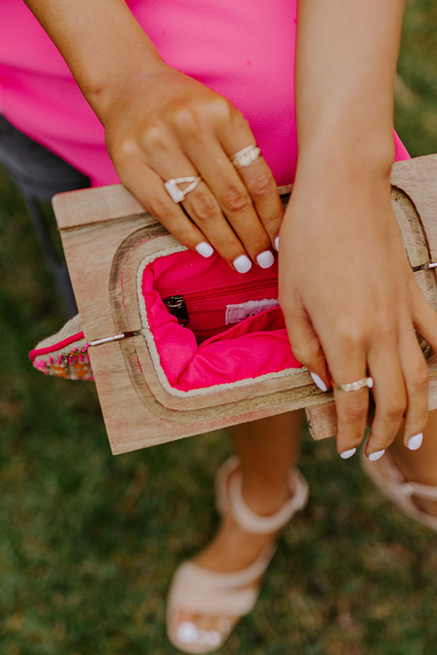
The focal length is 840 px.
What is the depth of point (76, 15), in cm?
51.9
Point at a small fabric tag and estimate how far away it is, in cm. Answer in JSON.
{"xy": [247, 309], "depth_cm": 58.7}
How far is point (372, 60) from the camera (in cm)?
51.4
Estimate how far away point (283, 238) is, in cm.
52.0
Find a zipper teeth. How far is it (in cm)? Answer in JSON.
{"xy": [226, 290], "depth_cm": 57.2}
